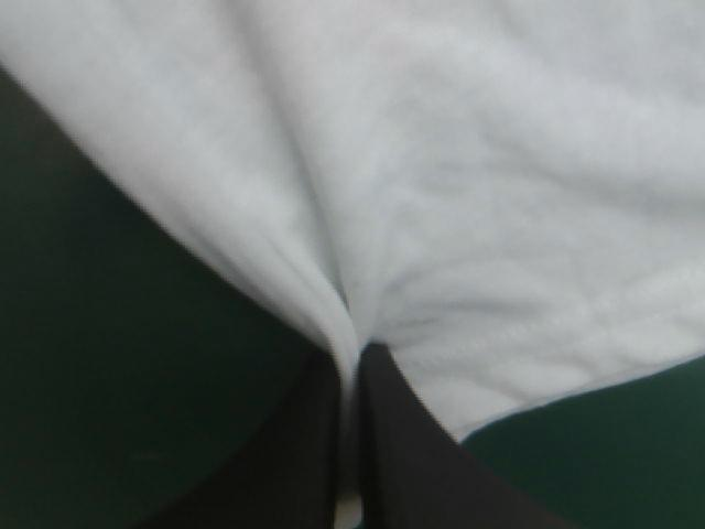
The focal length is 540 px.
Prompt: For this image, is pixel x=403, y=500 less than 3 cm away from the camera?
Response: nope

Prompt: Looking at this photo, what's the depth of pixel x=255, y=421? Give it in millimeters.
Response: 105 mm

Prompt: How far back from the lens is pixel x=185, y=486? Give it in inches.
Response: 4.5 in

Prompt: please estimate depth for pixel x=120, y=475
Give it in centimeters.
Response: 11.2 cm

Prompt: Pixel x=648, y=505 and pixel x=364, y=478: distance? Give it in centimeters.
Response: 7.2 cm

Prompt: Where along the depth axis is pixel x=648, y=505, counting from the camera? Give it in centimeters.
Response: 12.6 cm

